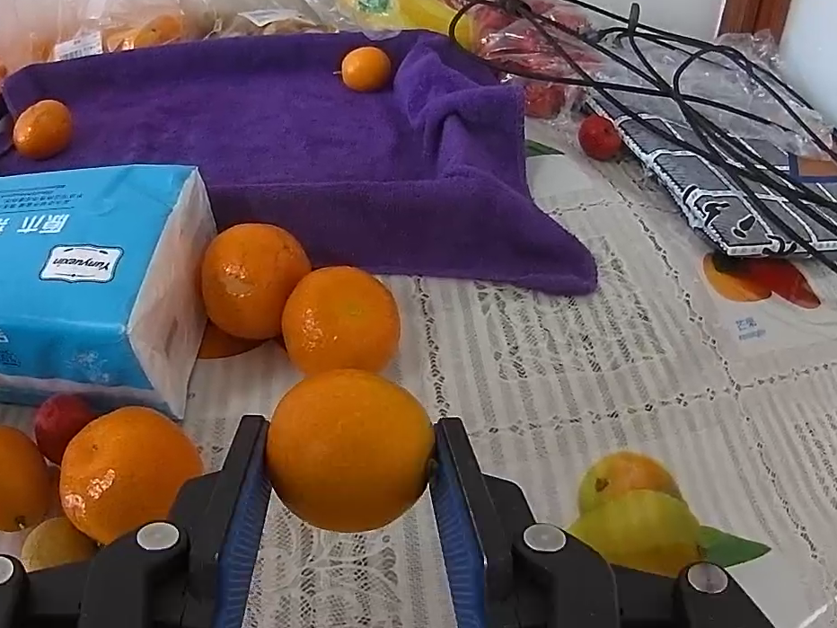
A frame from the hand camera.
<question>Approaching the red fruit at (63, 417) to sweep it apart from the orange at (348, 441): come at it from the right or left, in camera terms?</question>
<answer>right</answer>
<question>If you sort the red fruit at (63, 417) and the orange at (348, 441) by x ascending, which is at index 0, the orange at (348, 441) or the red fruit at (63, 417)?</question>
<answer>the red fruit</answer>
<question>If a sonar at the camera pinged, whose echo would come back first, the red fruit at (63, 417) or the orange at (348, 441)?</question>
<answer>the orange</answer>
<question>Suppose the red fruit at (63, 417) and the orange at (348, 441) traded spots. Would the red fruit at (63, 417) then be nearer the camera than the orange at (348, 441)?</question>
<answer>yes</answer>
